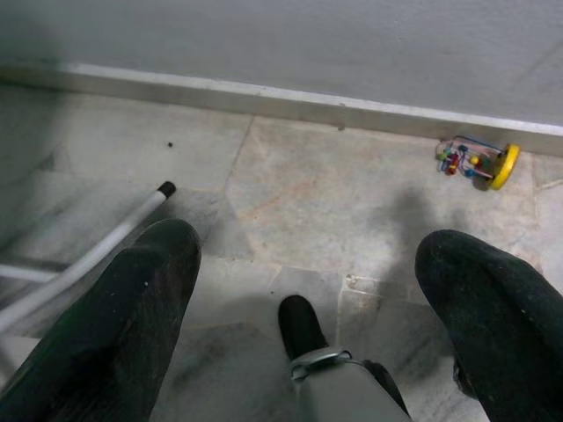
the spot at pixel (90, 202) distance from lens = 716 mm.
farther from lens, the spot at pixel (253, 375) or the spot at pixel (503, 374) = The spot at pixel (253, 375).
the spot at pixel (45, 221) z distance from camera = 723 mm.
